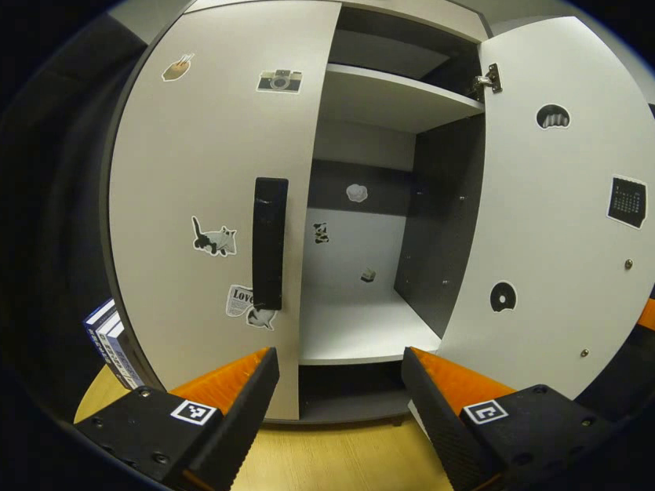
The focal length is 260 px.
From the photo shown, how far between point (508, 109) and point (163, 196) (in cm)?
43.3

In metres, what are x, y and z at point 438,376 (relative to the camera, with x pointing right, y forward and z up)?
(0.054, 0.100, -0.074)

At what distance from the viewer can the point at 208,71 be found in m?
0.203

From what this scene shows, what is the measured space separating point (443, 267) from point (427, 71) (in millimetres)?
506

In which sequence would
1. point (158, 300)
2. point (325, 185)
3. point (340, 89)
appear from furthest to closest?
point (325, 185), point (340, 89), point (158, 300)

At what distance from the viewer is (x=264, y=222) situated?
0.734 feet

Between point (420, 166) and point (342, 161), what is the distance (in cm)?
17.9

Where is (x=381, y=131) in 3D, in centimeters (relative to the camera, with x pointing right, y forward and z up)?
(12.5, 52.7, 30.6)

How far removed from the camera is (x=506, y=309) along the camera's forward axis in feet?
0.755

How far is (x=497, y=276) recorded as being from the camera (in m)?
0.254

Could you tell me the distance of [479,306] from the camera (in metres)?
0.281

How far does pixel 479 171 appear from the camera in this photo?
0.306 m

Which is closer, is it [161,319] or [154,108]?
[154,108]

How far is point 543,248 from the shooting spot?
0.599ft

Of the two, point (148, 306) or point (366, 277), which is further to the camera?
point (366, 277)

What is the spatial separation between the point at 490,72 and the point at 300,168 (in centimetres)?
32.2

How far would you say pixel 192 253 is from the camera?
259 mm

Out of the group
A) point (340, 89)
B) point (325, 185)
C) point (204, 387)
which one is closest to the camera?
point (204, 387)

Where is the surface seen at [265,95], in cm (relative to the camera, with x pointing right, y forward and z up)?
(-7.0, 22.2, 18.4)

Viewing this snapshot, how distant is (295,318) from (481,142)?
386 millimetres

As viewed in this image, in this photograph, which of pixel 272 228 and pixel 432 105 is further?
pixel 432 105

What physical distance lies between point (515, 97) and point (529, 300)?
27.5 centimetres

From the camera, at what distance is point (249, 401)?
0.087 meters
